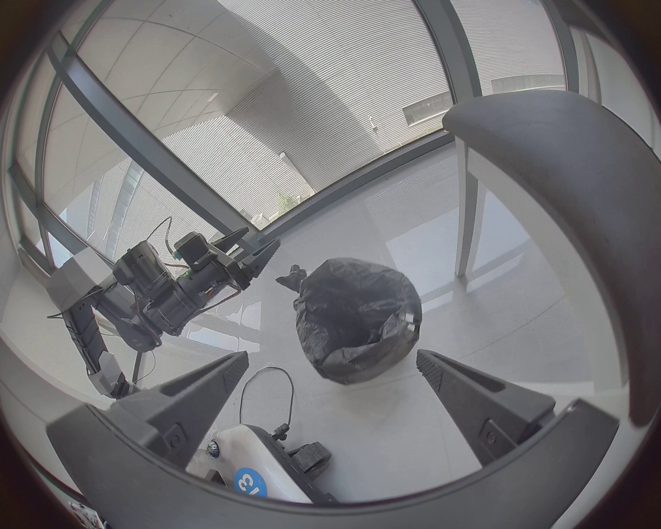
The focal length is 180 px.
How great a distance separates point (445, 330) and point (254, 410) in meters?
0.708

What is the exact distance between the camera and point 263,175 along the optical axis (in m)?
0.804

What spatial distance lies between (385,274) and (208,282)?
1.007 ft

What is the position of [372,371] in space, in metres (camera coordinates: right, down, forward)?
(0.067, 0.164, 0.248)

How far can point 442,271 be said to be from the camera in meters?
0.468

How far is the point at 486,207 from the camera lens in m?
0.465

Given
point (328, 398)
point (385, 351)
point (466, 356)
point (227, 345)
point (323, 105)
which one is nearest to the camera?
point (385, 351)

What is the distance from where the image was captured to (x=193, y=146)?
0.626 metres

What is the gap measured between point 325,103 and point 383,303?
0.822 meters

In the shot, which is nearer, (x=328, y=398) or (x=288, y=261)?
(x=328, y=398)

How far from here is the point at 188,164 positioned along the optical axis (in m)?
0.679

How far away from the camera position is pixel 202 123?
1.850ft

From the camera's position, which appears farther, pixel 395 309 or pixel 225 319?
pixel 225 319

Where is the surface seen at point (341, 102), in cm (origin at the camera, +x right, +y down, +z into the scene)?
(5.2, -70.1, 59.8)

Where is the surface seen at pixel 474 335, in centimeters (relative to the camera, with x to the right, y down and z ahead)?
(35.7, 17.2, 34.3)

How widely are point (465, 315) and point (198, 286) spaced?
0.592 meters

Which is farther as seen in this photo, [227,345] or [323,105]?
[227,345]

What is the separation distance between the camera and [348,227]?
0.747 metres

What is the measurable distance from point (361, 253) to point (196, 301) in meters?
0.531

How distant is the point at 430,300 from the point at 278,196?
2.788ft

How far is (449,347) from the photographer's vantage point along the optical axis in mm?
365

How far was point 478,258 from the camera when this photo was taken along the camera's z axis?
42.1 centimetres

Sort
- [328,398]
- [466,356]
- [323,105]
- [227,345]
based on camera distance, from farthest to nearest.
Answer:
1. [227,345]
2. [323,105]
3. [328,398]
4. [466,356]
